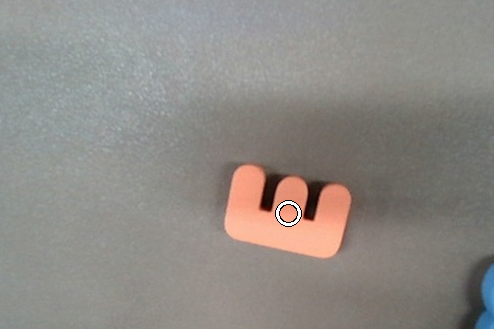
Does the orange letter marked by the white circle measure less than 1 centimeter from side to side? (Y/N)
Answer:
N.
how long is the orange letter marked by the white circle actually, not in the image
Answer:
3.2 centimeters.
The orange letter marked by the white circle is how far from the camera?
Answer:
12.7 centimeters.
